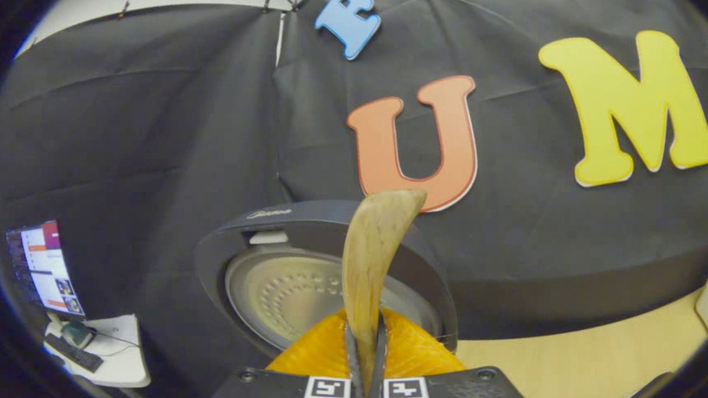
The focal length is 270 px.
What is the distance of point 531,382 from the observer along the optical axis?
0.883ft

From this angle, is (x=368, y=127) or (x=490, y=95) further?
(x=368, y=127)

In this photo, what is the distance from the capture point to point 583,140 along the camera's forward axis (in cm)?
36.3

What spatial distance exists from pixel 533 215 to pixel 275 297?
0.491 meters

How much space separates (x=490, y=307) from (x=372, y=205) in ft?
1.926

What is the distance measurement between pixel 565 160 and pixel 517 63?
254 millimetres

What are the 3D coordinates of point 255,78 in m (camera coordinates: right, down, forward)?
(-0.378, -0.524, 0.890)

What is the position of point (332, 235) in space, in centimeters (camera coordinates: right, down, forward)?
(-1.1, 2.2, 14.0)

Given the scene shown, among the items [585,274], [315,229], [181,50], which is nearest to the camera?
[315,229]

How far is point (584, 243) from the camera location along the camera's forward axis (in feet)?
1.210

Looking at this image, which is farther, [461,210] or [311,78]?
[311,78]

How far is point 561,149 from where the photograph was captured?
1.308 ft

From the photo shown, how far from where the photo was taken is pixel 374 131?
0.715 metres

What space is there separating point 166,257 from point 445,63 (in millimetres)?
904

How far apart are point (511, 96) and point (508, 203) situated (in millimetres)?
255

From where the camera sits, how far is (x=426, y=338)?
10.1 centimetres

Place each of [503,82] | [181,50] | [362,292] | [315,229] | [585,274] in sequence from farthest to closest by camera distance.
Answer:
[181,50] → [503,82] → [585,274] → [315,229] → [362,292]

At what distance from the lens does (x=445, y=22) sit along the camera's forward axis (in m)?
0.522

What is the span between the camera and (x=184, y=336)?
53.4 centimetres

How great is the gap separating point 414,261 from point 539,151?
0.463 m

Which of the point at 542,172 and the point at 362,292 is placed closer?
the point at 362,292

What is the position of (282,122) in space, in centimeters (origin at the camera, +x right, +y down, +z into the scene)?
(-26.3, -31.9, 93.4)

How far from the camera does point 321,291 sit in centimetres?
18.4
